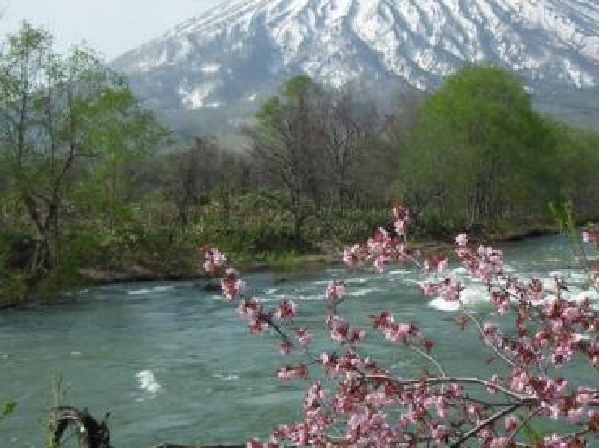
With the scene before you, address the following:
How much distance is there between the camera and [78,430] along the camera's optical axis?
207 inches

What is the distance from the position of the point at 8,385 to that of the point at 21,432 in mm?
3254

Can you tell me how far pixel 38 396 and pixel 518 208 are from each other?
36.6 metres

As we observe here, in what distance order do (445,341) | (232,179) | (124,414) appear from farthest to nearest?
1. (232,179)
2. (445,341)
3. (124,414)

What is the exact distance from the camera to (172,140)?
117ft

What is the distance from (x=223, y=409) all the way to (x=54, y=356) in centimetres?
578

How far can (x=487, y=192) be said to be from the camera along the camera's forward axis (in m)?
43.3

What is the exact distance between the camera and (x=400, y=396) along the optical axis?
2.97 meters

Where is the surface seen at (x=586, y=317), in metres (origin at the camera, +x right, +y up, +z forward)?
(0.95, -0.31, 2.91)

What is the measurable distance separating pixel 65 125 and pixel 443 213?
1968 cm

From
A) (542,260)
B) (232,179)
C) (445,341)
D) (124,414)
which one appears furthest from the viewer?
(232,179)

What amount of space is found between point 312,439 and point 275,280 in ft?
77.0

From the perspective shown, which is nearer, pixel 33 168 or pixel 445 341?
pixel 445 341

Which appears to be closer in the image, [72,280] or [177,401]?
[177,401]

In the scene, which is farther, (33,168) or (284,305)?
(33,168)

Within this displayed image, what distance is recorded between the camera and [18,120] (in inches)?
1148

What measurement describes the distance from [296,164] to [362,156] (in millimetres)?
12042

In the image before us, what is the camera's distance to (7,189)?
1163 inches

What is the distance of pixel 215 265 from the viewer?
3.65 metres

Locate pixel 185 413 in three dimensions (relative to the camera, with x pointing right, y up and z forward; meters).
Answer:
(-1.36, -2.28, 11.14)

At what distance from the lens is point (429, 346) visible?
11.3 ft

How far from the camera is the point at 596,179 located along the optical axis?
5200cm

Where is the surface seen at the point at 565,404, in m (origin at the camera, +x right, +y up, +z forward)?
(0.70, -0.48, 2.33)
